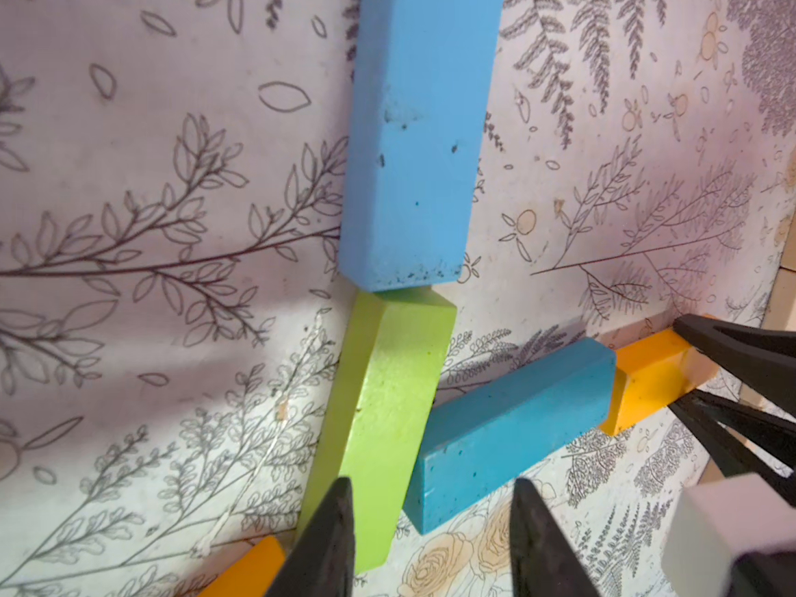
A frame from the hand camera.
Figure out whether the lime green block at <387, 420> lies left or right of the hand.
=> left
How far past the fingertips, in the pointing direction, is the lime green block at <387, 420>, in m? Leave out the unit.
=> 0.02
